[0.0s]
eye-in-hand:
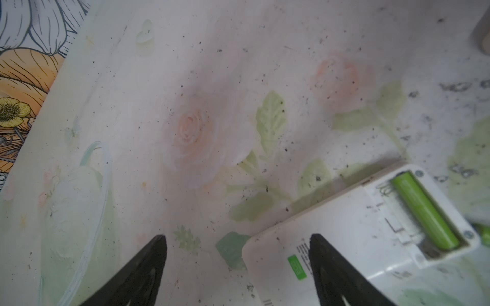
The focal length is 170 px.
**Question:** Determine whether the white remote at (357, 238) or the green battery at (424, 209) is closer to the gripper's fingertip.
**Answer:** white remote

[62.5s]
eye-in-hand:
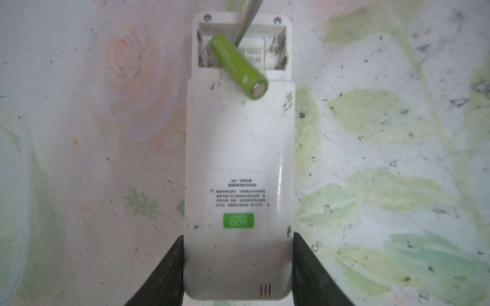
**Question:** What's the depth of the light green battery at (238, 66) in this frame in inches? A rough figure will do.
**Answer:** 3

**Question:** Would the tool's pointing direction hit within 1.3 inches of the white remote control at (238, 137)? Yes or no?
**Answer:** no

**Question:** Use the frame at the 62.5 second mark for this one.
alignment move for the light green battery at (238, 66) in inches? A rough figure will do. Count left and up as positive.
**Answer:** (0, 3)

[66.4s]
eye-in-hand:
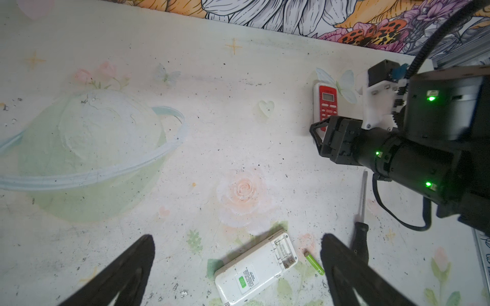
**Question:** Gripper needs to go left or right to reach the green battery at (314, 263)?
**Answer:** right

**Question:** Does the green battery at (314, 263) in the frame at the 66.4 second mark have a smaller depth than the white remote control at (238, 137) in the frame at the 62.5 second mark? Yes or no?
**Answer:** no

